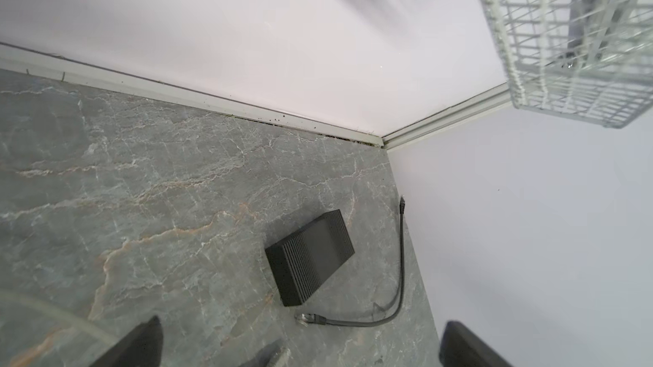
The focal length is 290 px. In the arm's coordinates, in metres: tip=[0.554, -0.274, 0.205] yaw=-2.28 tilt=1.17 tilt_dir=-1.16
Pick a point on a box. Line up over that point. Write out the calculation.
Box: pixel (309, 258)
Where the gripper would land: (108, 349)
Gap right in the picture ~ 0.187 m
Gap up in the picture ~ 0.089 m
Picture right, in the arm's axes = (cos(yaw), sin(yaw)) = (cos(-2.28), sin(-2.28)) = (-0.651, -0.759)
Picture up, in the arm's axes = (-sin(yaw), cos(yaw)) = (0.759, -0.651)
Move = gap right * picture right + gap up * picture up = 0.187 * (-0.651, -0.759) + 0.089 * (0.759, -0.651) = (-0.054, -0.200) m
Target = tip + move = (0.554, -0.274) + (-0.054, -0.200) = (0.500, -0.474) m
Length of the move = sqrt((-0.054)**2 + (-0.200)**2) = 0.207 m
Lined up to begin with (within 0.02 m)? 0.207 >= 0.02, so no
